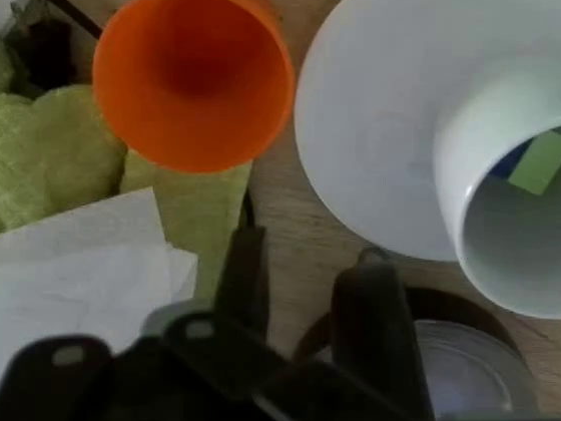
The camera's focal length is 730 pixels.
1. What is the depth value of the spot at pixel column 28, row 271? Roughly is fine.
approx. 0.34 metres
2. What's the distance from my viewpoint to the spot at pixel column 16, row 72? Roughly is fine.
approx. 0.37 metres
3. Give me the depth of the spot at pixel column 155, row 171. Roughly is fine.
approx. 0.37 metres
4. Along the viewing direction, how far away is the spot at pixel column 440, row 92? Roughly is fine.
approx. 0.36 metres
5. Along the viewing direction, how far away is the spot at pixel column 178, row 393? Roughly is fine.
approx. 0.11 metres
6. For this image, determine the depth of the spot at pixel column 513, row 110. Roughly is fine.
approx. 0.28 metres
